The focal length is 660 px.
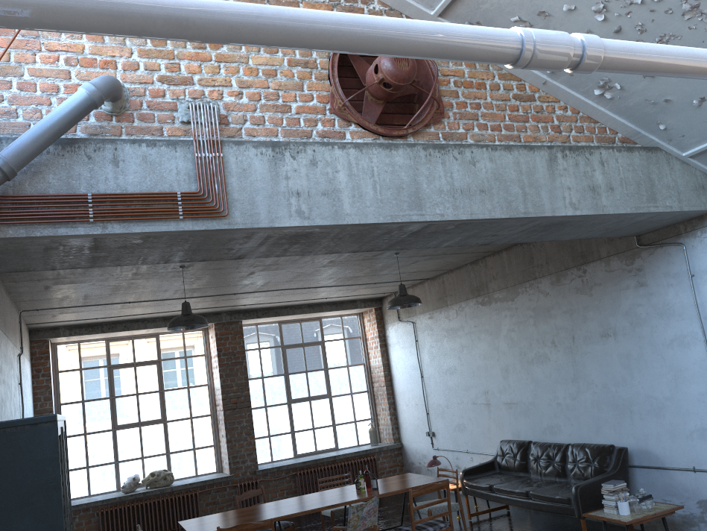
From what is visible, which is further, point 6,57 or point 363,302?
point 363,302

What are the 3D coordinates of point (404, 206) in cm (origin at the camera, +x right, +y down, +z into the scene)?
(41, -47, 529)

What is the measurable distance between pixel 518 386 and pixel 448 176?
17.8 feet

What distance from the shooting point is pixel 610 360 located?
26.9 feet

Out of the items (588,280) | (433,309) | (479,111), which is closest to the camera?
(479,111)

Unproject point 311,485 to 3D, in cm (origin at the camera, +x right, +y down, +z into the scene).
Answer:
(-82, 423, 1269)

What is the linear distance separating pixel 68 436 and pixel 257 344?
395cm

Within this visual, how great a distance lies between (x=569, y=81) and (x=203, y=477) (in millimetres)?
9924

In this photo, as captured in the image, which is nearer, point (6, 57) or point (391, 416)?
point (6, 57)

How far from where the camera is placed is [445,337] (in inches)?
467

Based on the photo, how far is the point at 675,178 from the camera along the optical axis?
653 cm

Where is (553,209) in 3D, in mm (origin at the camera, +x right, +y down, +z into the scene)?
(1776, -494, 5862)

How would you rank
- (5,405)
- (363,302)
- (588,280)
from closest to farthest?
(5,405) < (588,280) < (363,302)

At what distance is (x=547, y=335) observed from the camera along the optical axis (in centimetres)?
930

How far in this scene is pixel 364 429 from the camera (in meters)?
14.4

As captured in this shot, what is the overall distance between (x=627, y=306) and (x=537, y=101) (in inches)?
122

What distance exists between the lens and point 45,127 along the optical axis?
416 cm

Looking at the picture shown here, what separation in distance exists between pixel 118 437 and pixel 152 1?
1240 cm

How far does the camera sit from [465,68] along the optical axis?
19.6ft

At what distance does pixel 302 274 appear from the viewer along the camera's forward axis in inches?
388

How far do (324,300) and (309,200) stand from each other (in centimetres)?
851

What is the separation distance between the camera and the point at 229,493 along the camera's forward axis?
12313 millimetres
